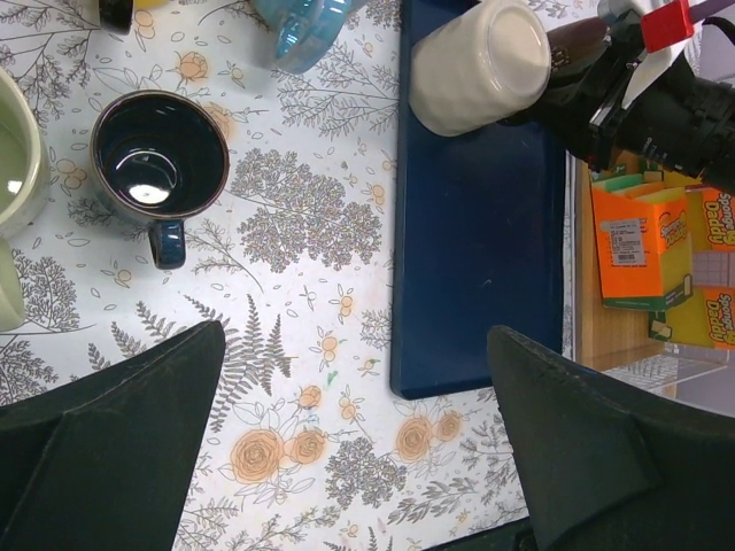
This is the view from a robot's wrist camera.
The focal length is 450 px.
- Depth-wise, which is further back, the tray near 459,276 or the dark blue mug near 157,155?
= tray
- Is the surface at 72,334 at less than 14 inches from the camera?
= Yes.
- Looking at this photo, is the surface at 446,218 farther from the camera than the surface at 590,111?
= Yes.
